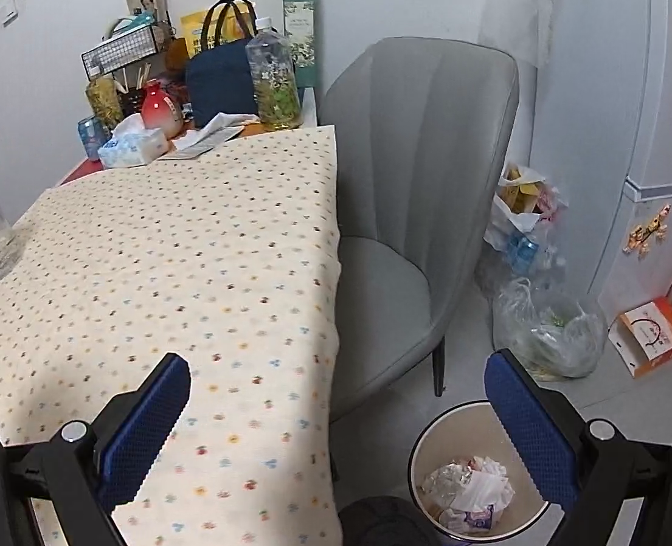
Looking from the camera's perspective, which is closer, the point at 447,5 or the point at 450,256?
the point at 450,256

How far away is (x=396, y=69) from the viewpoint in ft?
2.244

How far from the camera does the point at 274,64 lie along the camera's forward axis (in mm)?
615

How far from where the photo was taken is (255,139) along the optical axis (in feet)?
2.132

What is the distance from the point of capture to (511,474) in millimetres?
596

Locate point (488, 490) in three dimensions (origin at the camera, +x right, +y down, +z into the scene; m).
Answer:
(0.303, 0.445, 0.616)

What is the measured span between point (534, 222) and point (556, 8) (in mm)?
654

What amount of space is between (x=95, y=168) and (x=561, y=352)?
1.286 meters

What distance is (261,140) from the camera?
0.648m

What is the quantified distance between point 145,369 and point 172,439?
8.0 cm

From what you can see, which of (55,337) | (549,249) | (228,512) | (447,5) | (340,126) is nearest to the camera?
(228,512)

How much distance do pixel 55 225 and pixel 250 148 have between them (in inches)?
15.85

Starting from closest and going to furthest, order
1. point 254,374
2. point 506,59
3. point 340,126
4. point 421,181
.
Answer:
point 254,374 → point 506,59 → point 421,181 → point 340,126

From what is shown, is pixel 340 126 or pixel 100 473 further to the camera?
pixel 340 126

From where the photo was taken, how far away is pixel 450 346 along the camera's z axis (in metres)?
1.141

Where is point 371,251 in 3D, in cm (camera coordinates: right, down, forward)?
(8.2, -4.9, 85.3)

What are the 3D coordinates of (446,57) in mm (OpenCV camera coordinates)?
(212, -405, 602)

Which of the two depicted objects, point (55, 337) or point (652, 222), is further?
point (652, 222)

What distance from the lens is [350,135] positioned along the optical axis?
78.3 cm

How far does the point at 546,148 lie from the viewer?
1048 millimetres

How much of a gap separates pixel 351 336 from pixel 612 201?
0.772 meters

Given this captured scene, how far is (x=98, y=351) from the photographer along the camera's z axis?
319 mm

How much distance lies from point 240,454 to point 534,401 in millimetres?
218
